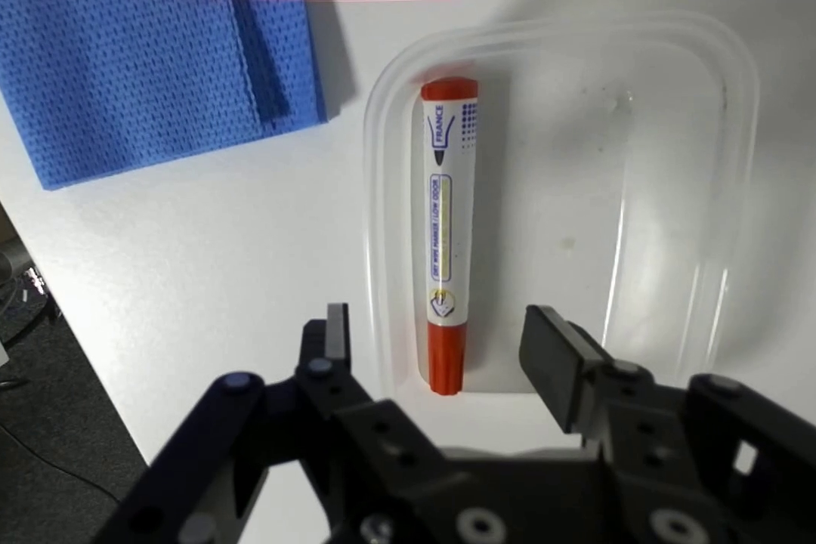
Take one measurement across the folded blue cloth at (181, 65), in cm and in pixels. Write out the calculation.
True size ~ 12.9 cm
Edges: (2, 95), (312, 44)
Size in pixels = sqrt((312 - 2)**2 + (95 - 44)**2) = 314 px
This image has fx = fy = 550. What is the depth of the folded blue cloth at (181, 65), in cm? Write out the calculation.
Distance from the camera = focal length * true size / size in pixels = 550 * 12.9 / 314 = 22.6 cm
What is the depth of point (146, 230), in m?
0.258
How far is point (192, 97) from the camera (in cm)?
22.5
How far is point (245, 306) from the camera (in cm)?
26.6
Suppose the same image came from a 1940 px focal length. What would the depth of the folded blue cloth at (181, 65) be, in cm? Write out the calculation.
Distance from the camera = focal length * true size / size in pixels = 1940 * 12.9 / 314 = 79.7 cm
